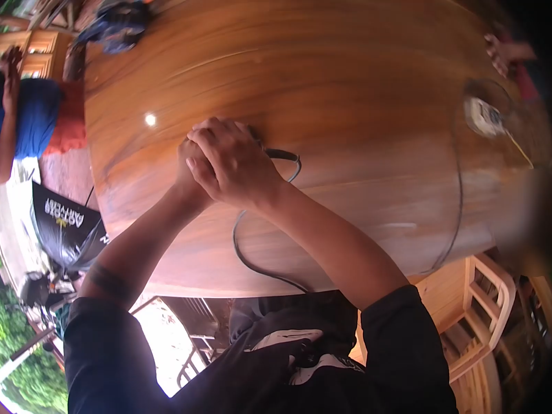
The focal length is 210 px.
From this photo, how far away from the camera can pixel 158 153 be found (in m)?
0.419

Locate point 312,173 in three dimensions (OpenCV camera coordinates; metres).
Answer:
(0.070, -0.065, 0.405)

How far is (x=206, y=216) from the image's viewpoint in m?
0.446

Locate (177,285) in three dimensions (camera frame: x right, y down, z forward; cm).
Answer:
(-25.3, 20.5, 48.4)

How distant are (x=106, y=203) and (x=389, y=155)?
702 millimetres

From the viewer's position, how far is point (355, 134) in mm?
376

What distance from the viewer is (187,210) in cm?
24.8

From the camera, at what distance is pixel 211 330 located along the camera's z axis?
3.702 feet

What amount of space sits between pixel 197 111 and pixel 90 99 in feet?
1.281

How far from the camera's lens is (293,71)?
1.141 feet

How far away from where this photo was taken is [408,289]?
0.216 m

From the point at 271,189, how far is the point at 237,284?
1.000ft

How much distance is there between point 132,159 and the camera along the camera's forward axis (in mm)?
420

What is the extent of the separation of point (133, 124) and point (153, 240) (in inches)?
13.88

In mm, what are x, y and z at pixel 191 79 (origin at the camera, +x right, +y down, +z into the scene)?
(-169, -272, 362)

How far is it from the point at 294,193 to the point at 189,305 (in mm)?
1345

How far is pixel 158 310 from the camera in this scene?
1.079 meters
